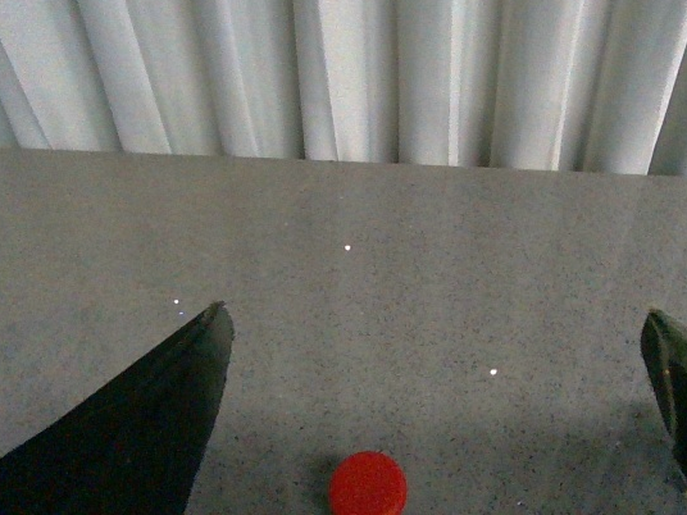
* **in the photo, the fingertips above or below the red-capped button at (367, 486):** above
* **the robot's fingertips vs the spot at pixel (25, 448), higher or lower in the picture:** higher
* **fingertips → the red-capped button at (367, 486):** 18.4 centimeters
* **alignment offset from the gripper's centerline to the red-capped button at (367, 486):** 1.8 centimeters left, 16.9 centimeters down
